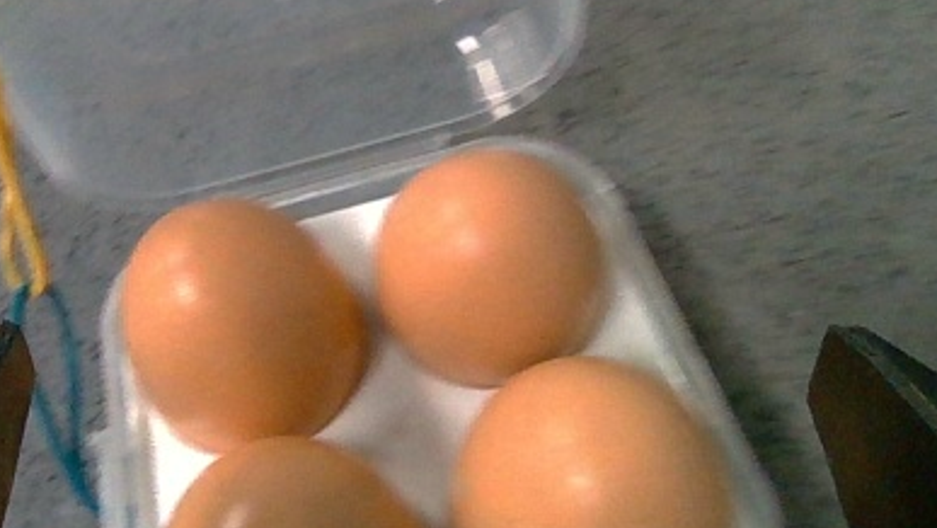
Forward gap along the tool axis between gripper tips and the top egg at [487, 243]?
Roughly 5.3 cm ahead of the tips.
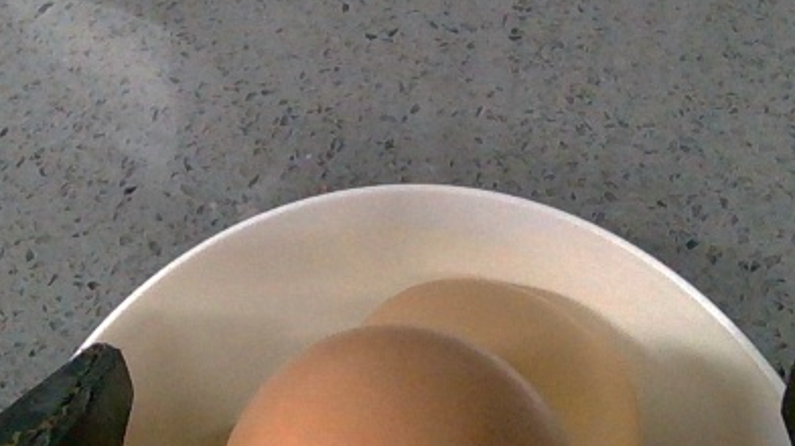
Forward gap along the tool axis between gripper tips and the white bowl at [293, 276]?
Roughly 4.0 cm ahead of the tips.
